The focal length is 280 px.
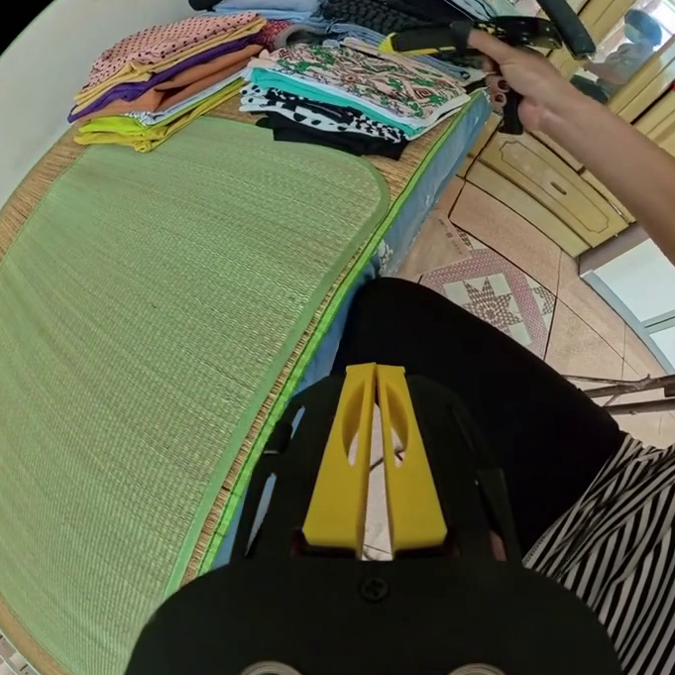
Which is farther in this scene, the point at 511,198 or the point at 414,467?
the point at 511,198

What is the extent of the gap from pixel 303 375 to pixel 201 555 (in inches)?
9.86

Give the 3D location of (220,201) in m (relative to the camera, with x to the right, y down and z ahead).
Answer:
(-0.174, -0.201, 0.375)

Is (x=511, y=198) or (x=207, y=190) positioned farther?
(x=511, y=198)

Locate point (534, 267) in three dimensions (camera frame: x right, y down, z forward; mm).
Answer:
(885, -357, 1068)

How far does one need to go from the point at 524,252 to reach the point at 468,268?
367 millimetres

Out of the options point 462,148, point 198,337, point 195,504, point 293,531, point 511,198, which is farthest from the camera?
point 511,198

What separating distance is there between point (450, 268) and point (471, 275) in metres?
0.092

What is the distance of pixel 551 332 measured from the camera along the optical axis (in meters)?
0.999

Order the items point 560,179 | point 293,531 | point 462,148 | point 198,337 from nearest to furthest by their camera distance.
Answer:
point 293,531 < point 198,337 < point 462,148 < point 560,179

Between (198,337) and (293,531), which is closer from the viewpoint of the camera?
(293,531)

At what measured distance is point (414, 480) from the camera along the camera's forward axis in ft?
0.224

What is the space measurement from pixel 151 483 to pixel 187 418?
96mm

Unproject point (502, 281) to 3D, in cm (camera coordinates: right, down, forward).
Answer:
(66.5, -24.9, 102.0)

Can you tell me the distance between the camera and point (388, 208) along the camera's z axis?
379mm

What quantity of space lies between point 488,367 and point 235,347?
273mm

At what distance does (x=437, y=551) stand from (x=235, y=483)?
0.281 meters

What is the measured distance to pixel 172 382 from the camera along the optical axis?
0.988 ft

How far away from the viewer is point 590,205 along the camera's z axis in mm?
854

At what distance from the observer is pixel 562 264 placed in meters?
1.110

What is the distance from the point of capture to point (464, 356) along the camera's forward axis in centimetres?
25.3

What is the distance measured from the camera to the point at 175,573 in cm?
22.9

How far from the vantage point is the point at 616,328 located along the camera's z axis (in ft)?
3.551
